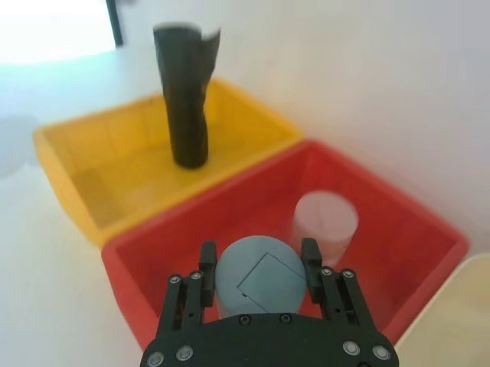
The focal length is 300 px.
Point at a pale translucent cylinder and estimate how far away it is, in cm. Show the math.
Pixel: (325, 221)
Opposite edges: (294, 208), (351, 240)
Apparent span = sqrt((351 - 294)**2 + (240 - 208)**2) = 65 px
True span ~ 4.8 cm
Distance from the camera = focal length * true span / apparent span = 300 * 4.8 / 65 = 22.2 cm
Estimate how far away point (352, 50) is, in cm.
32.3
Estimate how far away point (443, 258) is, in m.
0.236
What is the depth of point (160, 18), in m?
0.596
